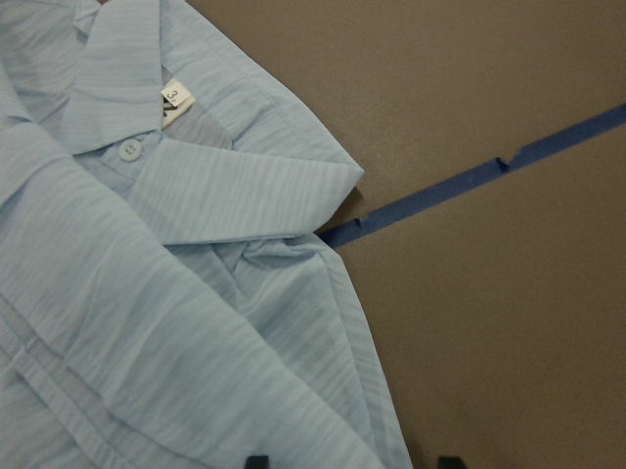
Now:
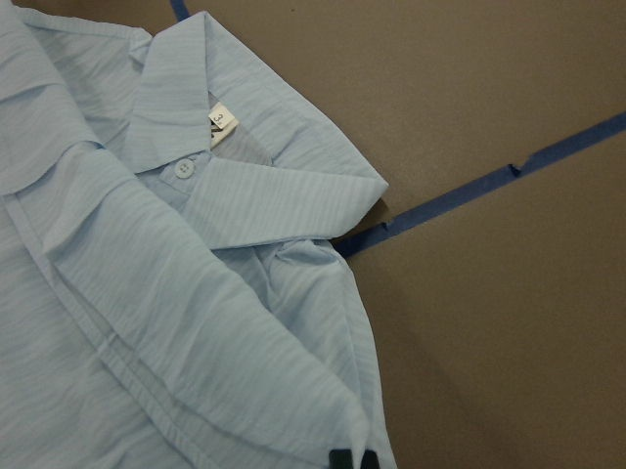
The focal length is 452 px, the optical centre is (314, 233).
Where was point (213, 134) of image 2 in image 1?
[166, 112]
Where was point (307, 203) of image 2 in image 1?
[271, 193]
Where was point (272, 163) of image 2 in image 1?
[232, 145]
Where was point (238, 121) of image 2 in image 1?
[194, 99]
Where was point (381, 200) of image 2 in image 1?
[356, 190]
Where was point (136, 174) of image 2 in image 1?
[73, 155]
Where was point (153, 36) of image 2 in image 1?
[101, 5]
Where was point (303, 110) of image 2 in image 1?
[270, 91]
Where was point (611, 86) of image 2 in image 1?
[603, 80]
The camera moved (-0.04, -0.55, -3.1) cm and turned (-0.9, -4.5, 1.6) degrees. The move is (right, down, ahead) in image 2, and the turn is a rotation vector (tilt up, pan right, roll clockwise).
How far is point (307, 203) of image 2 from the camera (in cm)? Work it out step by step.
In image 1: (271, 193)
Lens distortion: small
Without the rotation = (271, 193) rotated by (0.9, 4.5, -1.6) degrees = (305, 187)
Disparity in y = 187 - 203 = -16 px
Pixels from centre = 187 - 233 = -46 px
Depth = (focal length × move down - pixels from centre × move ahead) / disparity = (452 × (-0.55) - (-46) × (-3.1)) / (-16) = (-248.6 - 142.6) / (-16) = -391.2 / (-16) = 24.4 cm
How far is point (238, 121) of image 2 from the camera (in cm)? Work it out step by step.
In image 1: (194, 99)
Lens distortion: small
Without the rotation = (194, 99) rotated by (0.9, 4.5, -1.6) degrees = (227, 97)
Disparity in y = 97 - 121 = -24 px
Pixels from centre = 97 - 233 = -136 px
Depth = (focal length × move down - pixels from centre × move ahead) / disparity = (452 × (-0.55) - (-136) × (-3.1)) / (-24) = (-248.6 - 421.6) / (-24) = -670.2 / (-24) = 27.9 cm
